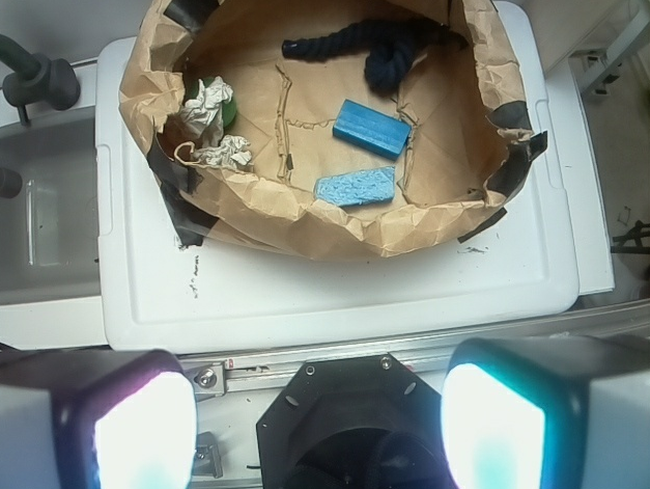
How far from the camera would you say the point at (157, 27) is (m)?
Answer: Somewhere near 0.189m.
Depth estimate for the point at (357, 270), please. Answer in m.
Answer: 0.299m from the camera.
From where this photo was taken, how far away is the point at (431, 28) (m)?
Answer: Looks like 0.290m.
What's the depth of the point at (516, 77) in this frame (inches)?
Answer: 7.9in or so.
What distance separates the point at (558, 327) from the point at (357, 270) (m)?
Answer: The distance is about 0.189m.
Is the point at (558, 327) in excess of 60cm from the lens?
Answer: no
